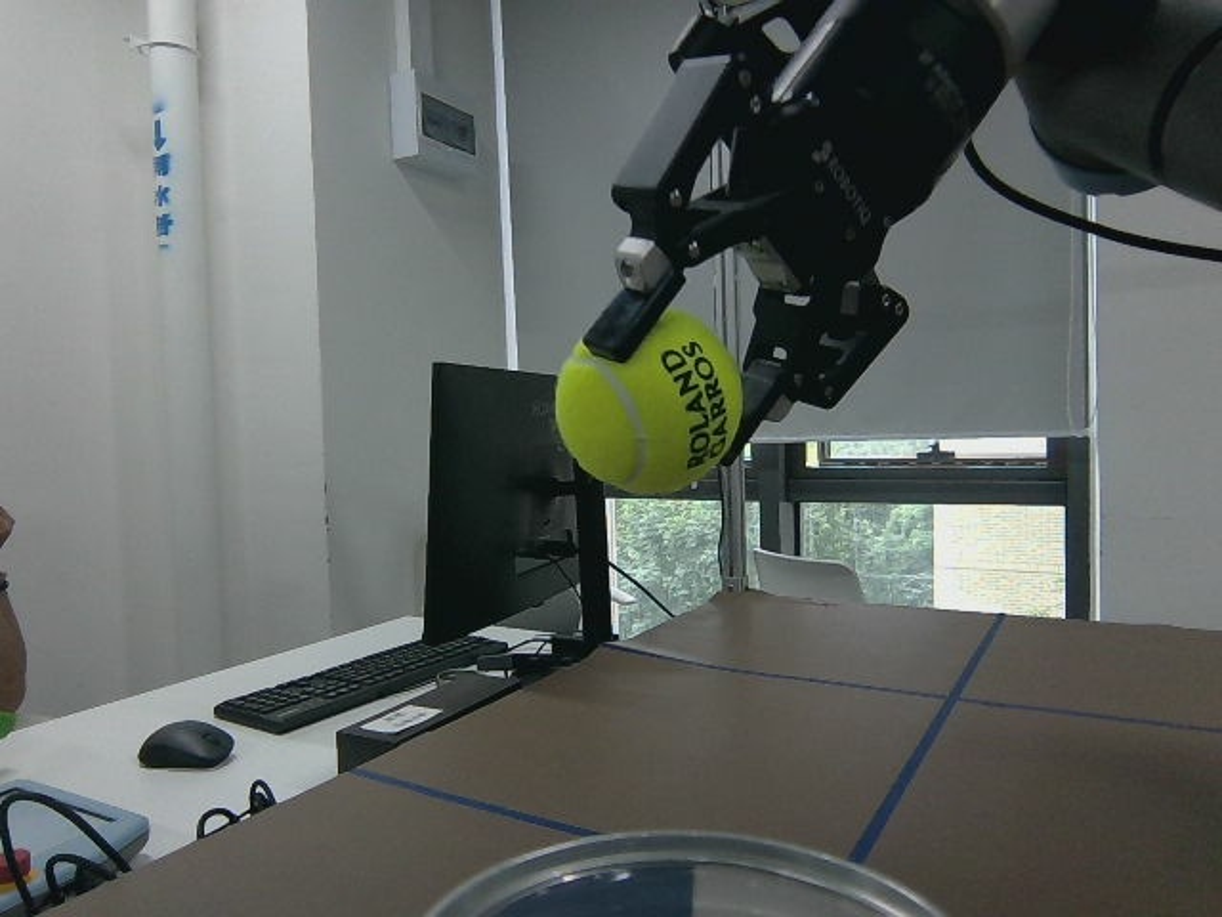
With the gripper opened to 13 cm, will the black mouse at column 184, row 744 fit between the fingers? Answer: Yes
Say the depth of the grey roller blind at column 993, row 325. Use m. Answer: 2.333 m
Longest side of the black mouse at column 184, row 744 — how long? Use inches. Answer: 4.0 in
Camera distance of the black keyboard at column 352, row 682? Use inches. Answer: 49.4 in
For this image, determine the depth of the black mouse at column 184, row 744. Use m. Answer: 1.010 m
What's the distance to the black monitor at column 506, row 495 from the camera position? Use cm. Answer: 112.2 cm
